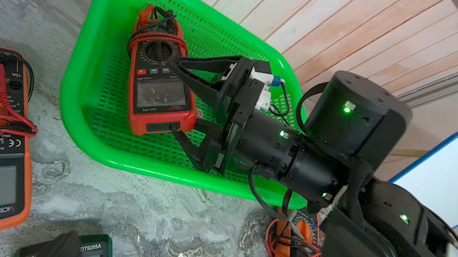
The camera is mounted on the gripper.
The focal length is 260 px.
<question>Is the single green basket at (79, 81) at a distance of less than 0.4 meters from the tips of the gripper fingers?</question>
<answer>yes</answer>
